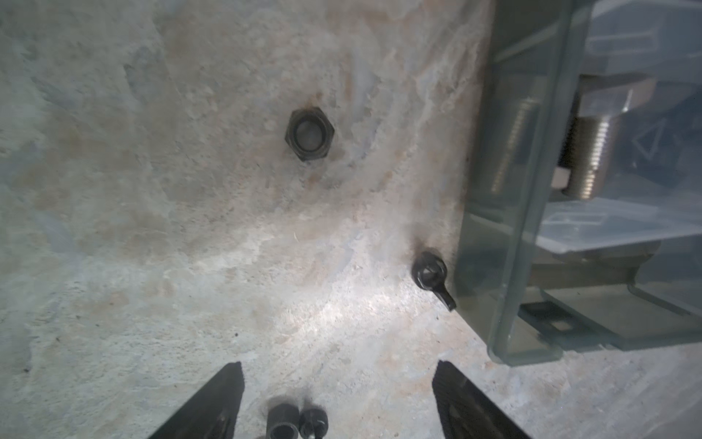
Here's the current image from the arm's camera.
If I nudge the black hex nut at 309,134 away from the stray black wing nut at 430,275, which way does it travel in the photo, left or right? Return JSON.
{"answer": "left"}
Counting items across the picture from one side, which side, left or right, should you count from for the stray black wing nut at 430,275 to be counted before the black hex nut at 309,134? Return JSON.
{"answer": "right"}
